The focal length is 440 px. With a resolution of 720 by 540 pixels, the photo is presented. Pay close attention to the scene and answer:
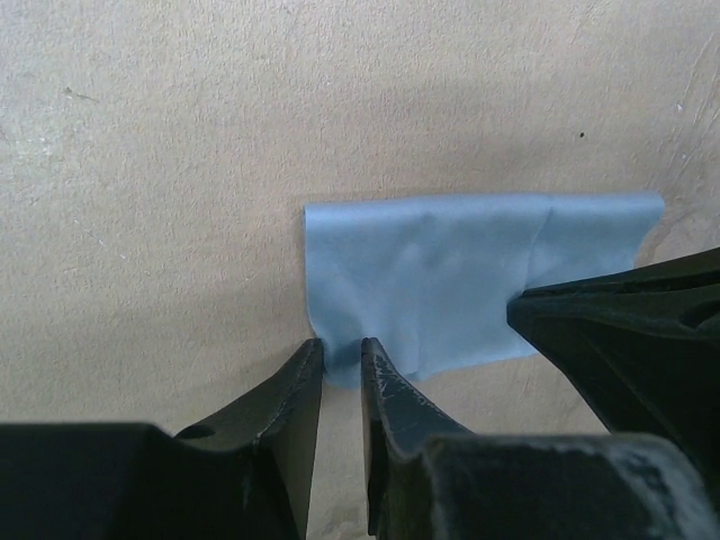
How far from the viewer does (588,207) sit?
162 millimetres

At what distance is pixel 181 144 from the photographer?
4.93 inches

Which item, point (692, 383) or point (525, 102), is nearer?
point (692, 383)

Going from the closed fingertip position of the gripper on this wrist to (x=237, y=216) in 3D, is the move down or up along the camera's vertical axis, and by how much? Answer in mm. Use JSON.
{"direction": "up", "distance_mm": 42}

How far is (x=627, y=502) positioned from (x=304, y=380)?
0.261 ft

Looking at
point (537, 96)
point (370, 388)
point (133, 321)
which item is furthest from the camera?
point (537, 96)

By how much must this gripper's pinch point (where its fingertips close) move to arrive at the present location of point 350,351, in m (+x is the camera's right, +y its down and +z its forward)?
(0.003, 0.002, 0.006)

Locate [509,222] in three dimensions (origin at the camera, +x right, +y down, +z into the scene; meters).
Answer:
(0.051, -0.018, 0.155)

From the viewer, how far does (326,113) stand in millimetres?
135

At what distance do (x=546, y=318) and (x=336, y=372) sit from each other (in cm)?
7.4

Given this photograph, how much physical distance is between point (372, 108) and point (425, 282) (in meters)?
0.06

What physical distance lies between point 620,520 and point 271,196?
12.3cm

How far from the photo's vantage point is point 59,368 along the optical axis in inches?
5.13

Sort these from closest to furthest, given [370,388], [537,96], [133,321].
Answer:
[370,388]
[133,321]
[537,96]

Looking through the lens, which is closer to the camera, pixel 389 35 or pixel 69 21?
pixel 69 21

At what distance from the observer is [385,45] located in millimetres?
135

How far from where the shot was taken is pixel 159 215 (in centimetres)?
12.8

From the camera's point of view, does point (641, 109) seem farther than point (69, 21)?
Yes

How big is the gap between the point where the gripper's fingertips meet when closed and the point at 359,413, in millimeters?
32

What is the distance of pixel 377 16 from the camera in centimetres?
13.2

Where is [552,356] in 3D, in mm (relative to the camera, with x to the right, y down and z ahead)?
(66, 29, 153)

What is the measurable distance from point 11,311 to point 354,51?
0.412 ft

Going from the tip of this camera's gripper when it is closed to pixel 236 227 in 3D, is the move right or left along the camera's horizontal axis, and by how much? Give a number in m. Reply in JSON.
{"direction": "left", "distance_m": 0.032}

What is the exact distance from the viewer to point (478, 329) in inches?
6.63

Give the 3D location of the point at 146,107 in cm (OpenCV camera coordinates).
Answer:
(-6.1, -4.6, 12.1)

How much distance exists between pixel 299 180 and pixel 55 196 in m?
0.07

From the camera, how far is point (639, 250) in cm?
18.4
